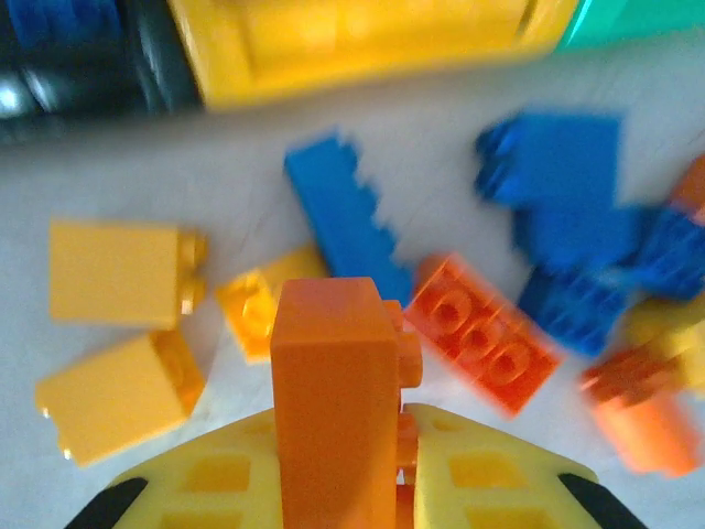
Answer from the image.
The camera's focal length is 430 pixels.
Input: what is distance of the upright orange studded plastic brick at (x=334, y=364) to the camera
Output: Around 2.4 in.
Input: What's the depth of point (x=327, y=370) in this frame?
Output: Around 2.4 in.
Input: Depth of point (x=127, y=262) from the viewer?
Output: Around 5.3 in.
